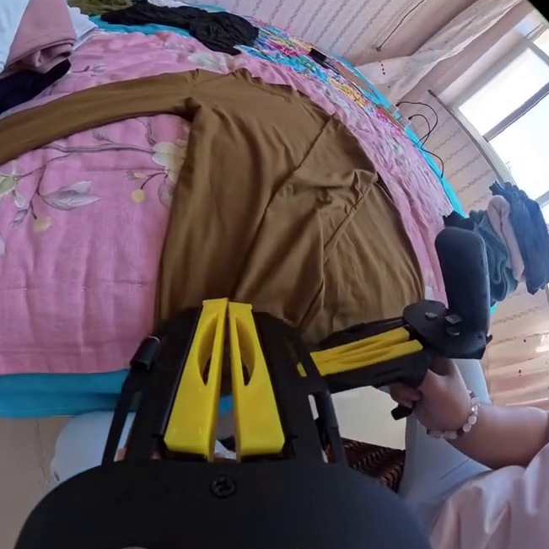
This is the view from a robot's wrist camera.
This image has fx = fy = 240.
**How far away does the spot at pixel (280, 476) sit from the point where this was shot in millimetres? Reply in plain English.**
About 43 millimeters.

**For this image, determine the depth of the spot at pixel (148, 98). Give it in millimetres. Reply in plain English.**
Maybe 280 millimeters.

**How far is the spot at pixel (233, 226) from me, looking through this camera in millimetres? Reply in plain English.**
It's about 277 millimeters away.

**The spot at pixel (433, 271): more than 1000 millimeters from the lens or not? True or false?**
False.

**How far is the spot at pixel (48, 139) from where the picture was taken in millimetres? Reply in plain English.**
Roughly 181 millimeters.

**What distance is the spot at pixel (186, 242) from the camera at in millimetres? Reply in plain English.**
Depth: 238 millimeters.

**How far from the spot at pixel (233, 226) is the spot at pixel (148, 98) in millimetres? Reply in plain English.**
Roughly 263 millimeters.

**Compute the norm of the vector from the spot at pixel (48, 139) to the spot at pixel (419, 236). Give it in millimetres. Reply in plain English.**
About 754 millimeters.

